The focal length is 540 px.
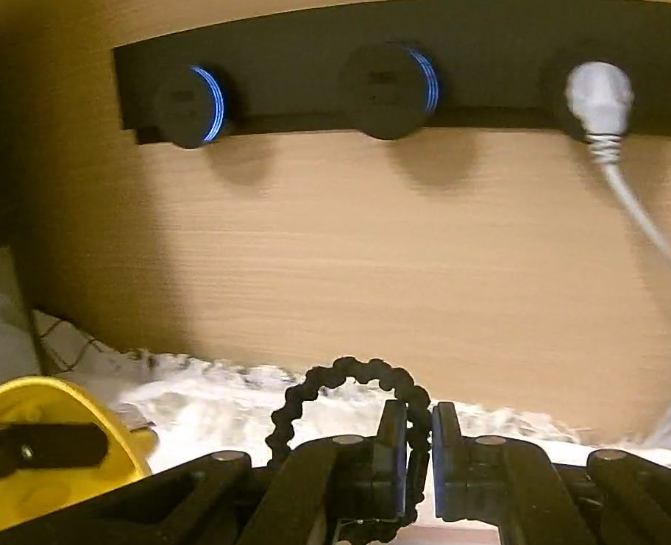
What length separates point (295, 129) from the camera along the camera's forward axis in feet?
1.238

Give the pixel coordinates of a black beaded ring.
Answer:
(346, 369)

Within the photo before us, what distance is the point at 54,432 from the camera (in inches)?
8.40

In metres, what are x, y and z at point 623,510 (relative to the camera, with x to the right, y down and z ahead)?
(0.039, 0.034, 0.064)

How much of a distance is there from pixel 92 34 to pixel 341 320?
324 mm

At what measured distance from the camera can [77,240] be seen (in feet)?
1.633

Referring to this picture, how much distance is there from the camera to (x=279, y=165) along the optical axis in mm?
398

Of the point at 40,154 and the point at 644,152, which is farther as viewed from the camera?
the point at 40,154

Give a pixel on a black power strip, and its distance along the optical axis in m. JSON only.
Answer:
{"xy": [483, 31], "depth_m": 0.296}

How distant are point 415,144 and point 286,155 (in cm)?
9.6

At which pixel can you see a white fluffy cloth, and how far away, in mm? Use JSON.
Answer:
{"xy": [203, 399], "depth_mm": 423}

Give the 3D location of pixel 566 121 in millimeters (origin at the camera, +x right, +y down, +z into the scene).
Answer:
(129, -87, 282)

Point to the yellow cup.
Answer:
(48,406)

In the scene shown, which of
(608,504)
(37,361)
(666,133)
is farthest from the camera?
(37,361)

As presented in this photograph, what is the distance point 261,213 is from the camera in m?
0.419

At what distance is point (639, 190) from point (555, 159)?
59 millimetres

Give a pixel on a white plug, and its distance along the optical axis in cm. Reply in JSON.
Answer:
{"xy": [600, 97], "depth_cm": 24.4}

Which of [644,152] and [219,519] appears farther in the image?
[644,152]

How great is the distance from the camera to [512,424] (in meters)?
0.406

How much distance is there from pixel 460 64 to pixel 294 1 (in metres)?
0.123

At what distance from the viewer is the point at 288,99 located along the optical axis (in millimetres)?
359

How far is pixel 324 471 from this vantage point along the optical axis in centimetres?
8.3
